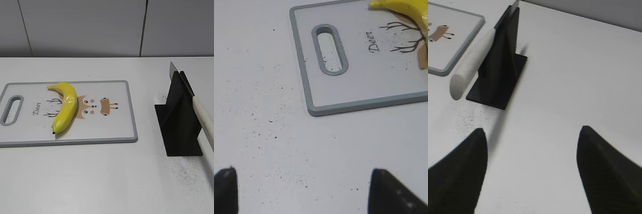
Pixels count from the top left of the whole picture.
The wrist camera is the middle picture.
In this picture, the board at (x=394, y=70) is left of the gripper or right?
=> My answer: right.
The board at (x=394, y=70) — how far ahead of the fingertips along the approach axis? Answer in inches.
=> 12.9 inches forward.
